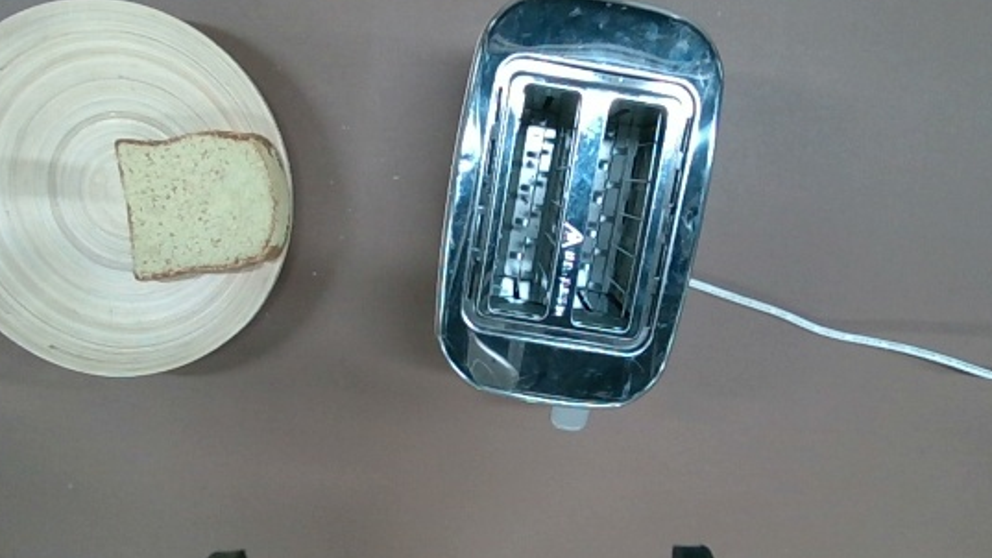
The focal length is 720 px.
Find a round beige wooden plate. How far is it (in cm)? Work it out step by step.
Pixel: (71, 76)
Edges: (91, 372), (115, 0)
Apparent size = √((115 - 91)² + (372 - 0)²) = 373 px
True size ≈ 30.1 cm
Distance = focal length × true size / apparent size = 720 × 30.1 / 373 = 58.1 cm
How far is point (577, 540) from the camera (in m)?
0.661
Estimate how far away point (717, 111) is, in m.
0.425
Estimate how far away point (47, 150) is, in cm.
59.1
